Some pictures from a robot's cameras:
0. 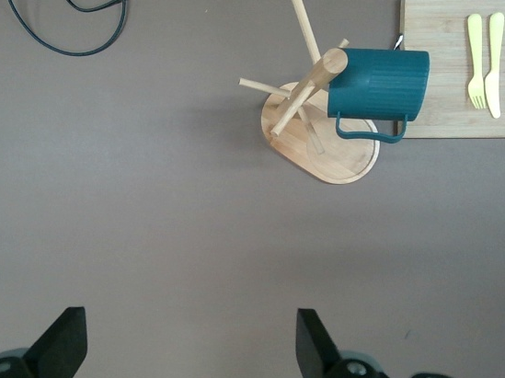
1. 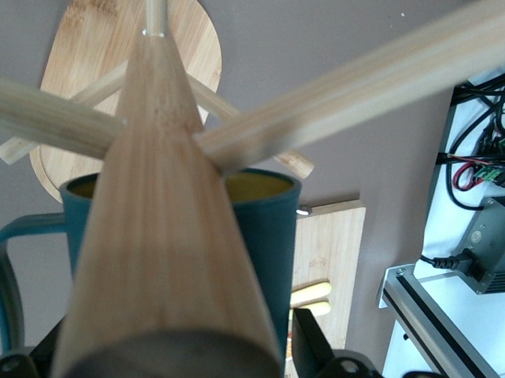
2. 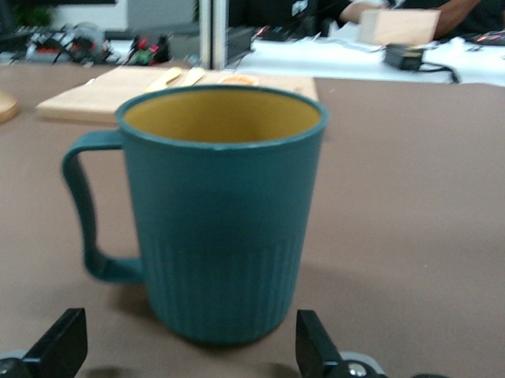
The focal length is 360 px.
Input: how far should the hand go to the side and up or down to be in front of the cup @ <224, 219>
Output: 1.4 cm to the right, then 5.7 cm up
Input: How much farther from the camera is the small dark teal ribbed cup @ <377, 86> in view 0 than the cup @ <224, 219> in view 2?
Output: 25.4 cm
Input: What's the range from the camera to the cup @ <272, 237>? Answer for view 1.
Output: about 11.0 cm
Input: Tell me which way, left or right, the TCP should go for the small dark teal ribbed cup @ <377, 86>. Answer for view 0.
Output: right
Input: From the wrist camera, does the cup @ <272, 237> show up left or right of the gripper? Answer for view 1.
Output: right
